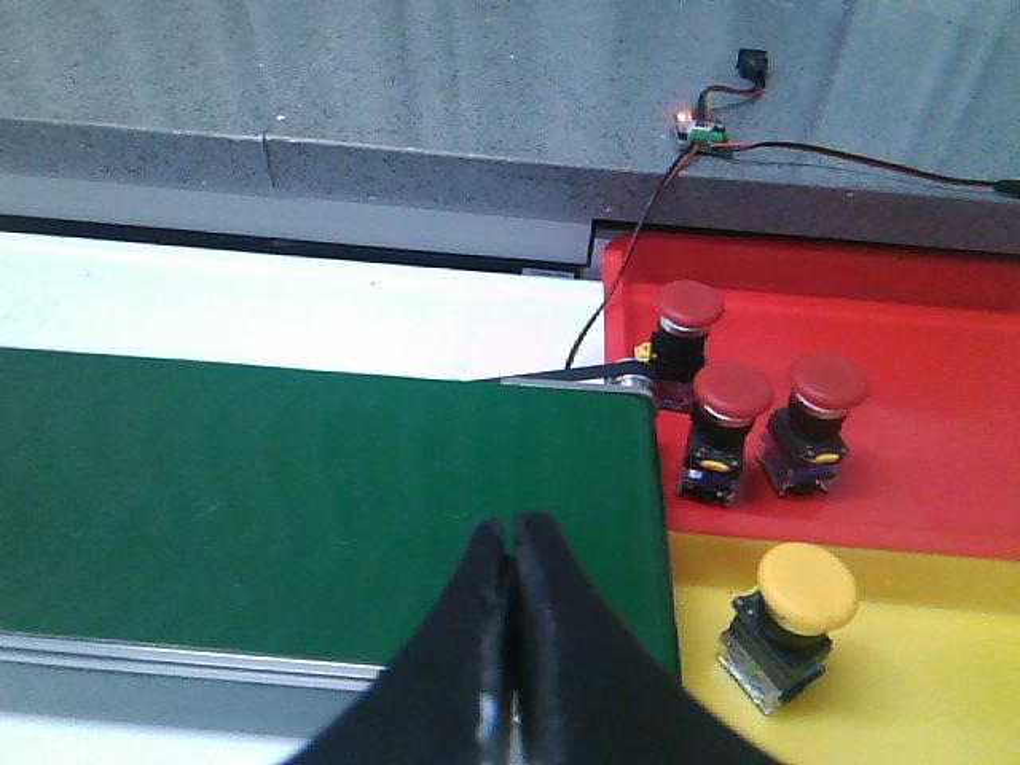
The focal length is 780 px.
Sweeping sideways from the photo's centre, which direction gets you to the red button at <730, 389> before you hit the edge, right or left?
right
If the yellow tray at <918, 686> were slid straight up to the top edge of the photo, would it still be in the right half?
yes
